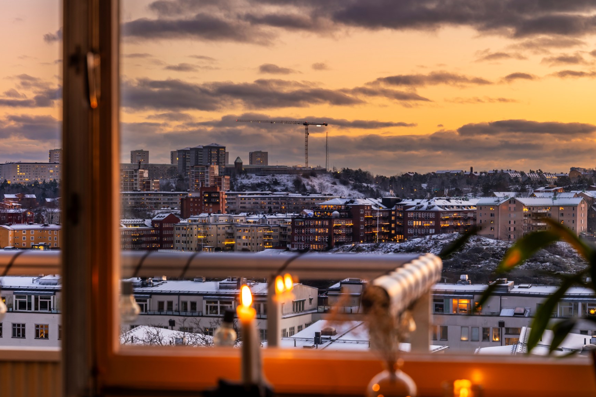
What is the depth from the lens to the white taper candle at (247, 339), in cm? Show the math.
Opposite edges: (245, 284), (252, 383)
Physical size parallel to the image plane ~ 14.5 cm
Size in the image = sqrt((252 - 245)**2 + (383 - 284)**2) = 99 px
Focal length ~ 1640 px
Depth = focal length * physical size / size in the image = 1640 * 14.5 / 99 = 240.2 cm
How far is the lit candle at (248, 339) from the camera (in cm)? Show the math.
Opposite edges: (245, 284), (252, 383)
Physical size parallel to the image plane ~ 14.5 cm
Size in the image = sqrt((252 - 245)**2 + (383 - 284)**2) = 99 px
Depth = focal length * physical size / size in the image = 1640 * 14.5 / 99 = 240.2 cm
